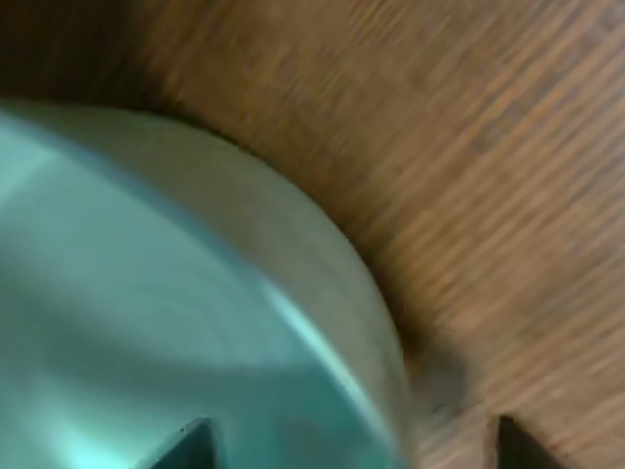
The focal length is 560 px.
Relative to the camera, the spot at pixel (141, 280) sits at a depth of 4.4in.
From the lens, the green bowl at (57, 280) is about 4.6in away.
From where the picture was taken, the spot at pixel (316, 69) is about 3.5in away.
